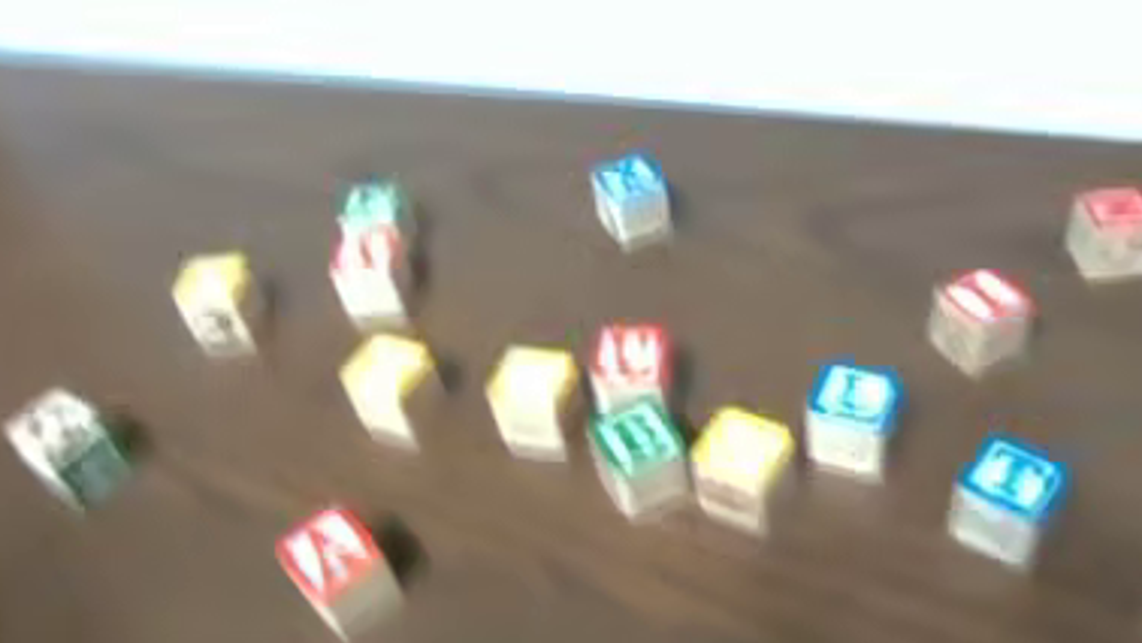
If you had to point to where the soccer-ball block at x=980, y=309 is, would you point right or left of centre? Right
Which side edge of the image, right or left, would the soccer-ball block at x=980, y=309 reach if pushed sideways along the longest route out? Left
